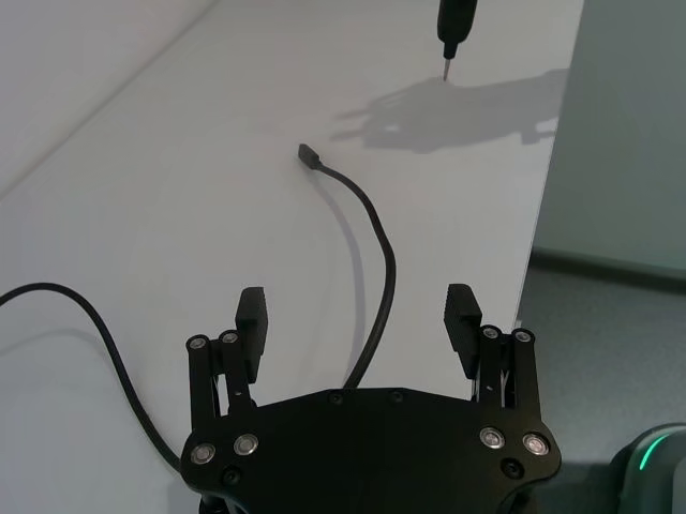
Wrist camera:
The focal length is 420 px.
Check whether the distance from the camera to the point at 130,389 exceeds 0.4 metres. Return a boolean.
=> false
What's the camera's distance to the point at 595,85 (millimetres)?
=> It's 705 millimetres away.
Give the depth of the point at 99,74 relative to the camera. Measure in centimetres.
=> Estimated at 51.9 centimetres.
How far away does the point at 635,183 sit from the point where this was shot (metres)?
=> The depth is 0.802 metres.
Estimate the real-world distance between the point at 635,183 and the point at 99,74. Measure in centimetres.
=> About 91.4 centimetres, straight-line.
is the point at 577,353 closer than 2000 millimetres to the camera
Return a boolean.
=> true
